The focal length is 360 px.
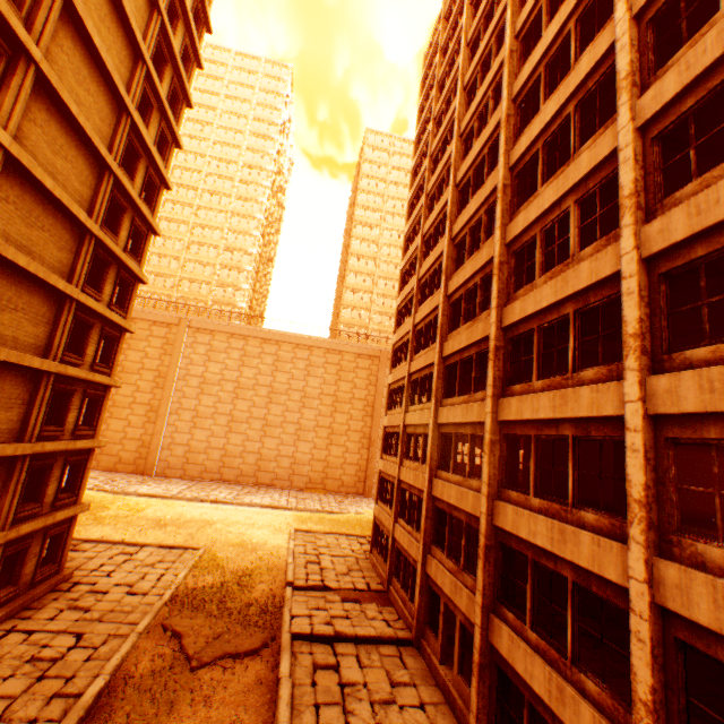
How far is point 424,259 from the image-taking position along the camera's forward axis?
74.8 ft

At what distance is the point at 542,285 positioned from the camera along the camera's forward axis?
32.8ft

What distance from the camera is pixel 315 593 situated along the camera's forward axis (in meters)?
18.2

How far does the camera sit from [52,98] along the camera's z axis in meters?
12.4

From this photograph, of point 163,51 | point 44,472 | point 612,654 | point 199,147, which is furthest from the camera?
point 199,147

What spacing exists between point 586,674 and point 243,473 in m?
40.2

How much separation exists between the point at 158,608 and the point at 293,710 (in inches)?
334

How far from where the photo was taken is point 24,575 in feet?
48.4

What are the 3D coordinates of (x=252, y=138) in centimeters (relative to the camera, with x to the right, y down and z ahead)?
(-1822, -3728, 6041)

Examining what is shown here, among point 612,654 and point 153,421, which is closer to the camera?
point 612,654

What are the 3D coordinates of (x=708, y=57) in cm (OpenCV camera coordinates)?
(604, -531, 630)

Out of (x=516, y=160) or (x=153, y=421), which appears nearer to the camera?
(x=516, y=160)

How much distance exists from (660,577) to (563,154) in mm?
12676

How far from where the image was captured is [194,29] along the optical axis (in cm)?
2141

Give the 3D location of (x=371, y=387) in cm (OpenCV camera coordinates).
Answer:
(124, 328, 4666)

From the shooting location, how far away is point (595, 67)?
934cm

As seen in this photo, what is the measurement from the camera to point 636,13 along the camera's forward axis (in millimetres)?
8141

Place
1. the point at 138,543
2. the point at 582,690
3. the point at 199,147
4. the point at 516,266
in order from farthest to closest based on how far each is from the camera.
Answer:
the point at 199,147, the point at 138,543, the point at 516,266, the point at 582,690

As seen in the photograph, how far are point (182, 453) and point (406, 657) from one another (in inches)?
1407

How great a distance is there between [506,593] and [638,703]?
15.8 ft

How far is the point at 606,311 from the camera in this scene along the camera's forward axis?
33.4 ft

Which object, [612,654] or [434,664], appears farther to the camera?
[434,664]

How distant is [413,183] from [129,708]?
32.8 meters
